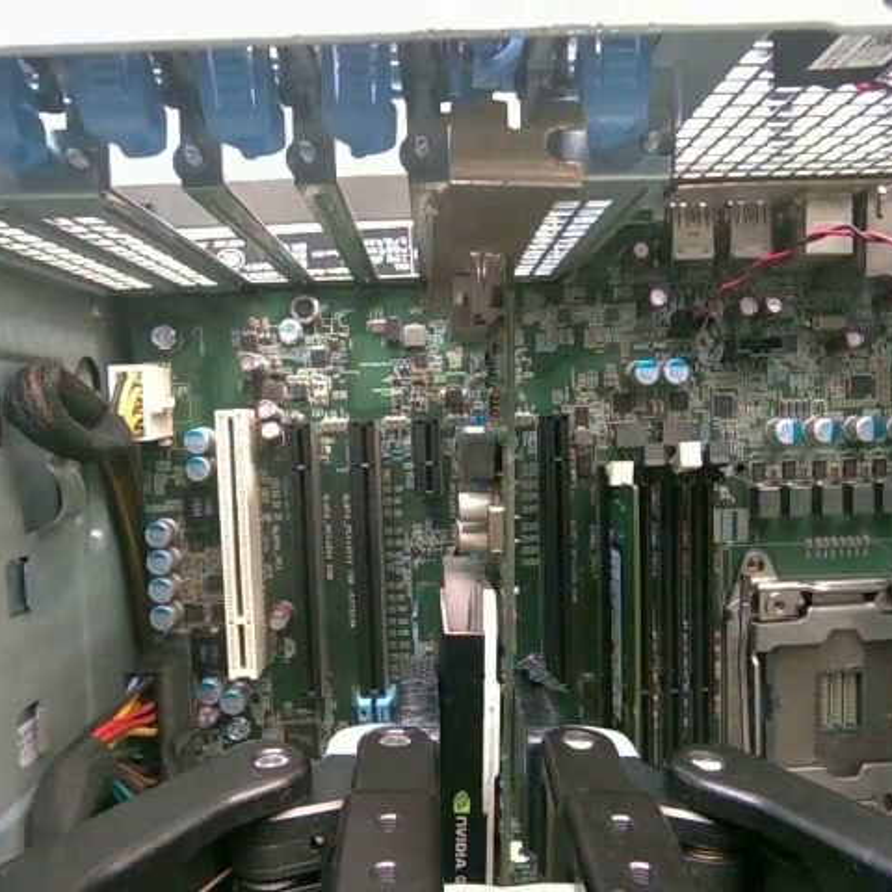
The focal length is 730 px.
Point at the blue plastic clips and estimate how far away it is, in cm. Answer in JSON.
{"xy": [238, 95], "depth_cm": 11.5}
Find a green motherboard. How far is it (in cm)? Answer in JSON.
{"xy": [720, 372], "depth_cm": 24.0}
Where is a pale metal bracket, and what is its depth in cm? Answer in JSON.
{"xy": [497, 186], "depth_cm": 12.7}
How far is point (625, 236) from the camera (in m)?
0.233
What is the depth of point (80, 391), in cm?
19.9
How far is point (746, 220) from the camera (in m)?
0.222
